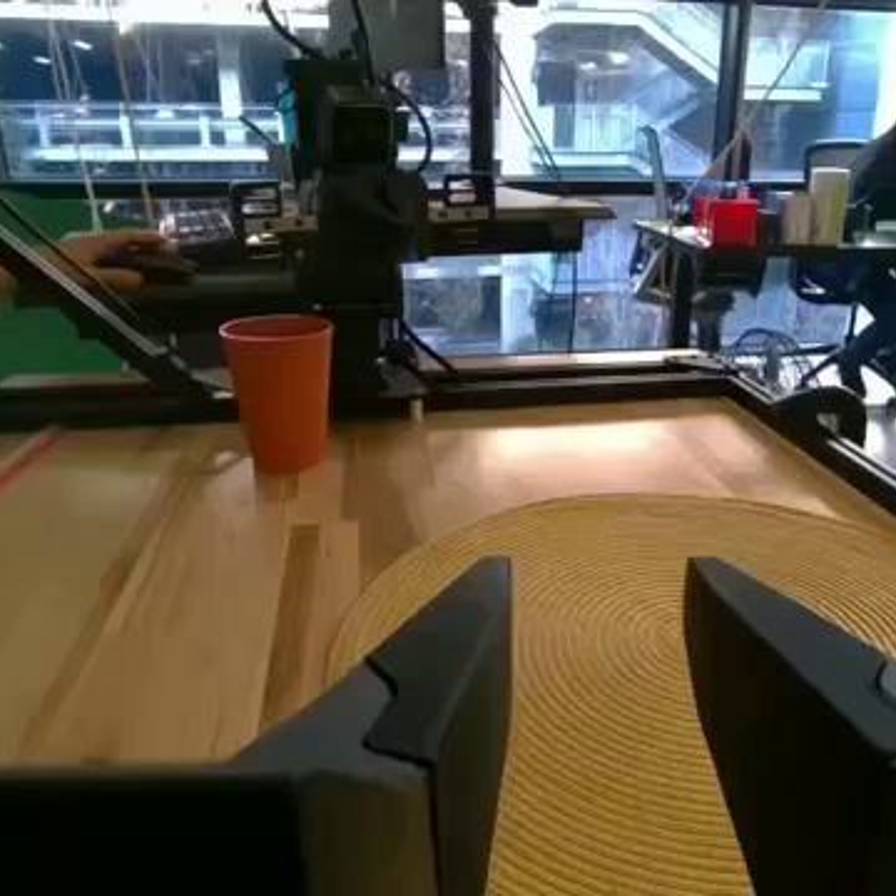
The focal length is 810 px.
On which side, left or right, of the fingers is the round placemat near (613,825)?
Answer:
Right.
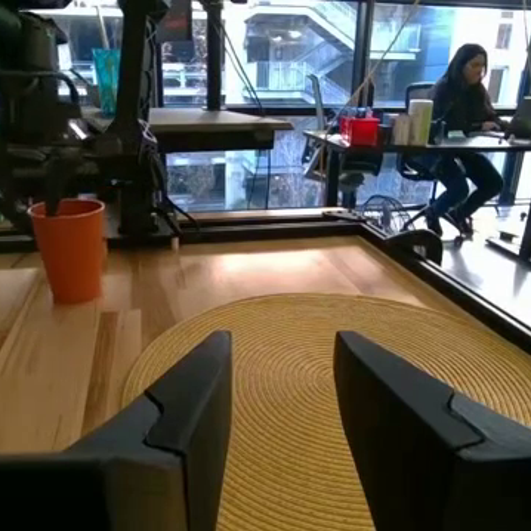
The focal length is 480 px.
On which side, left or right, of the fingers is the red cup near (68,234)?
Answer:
Left.
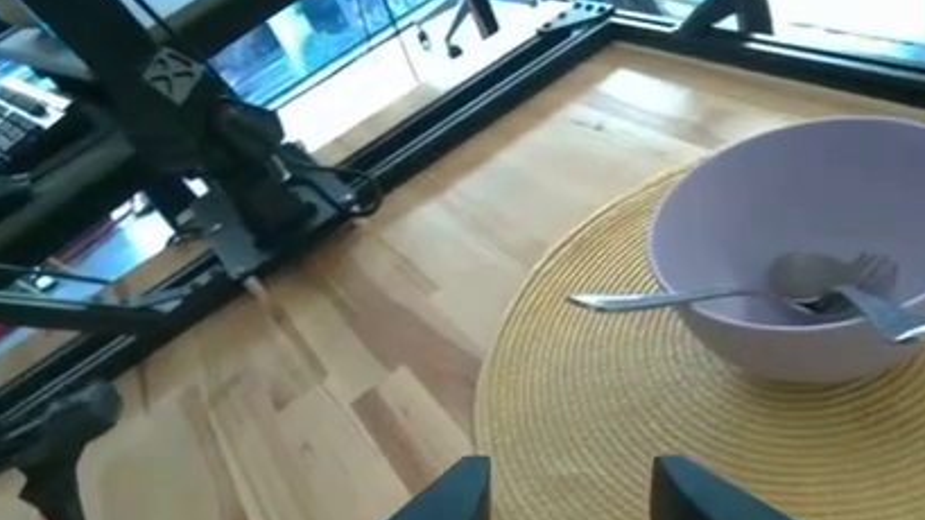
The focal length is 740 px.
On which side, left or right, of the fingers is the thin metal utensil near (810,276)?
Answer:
Right.
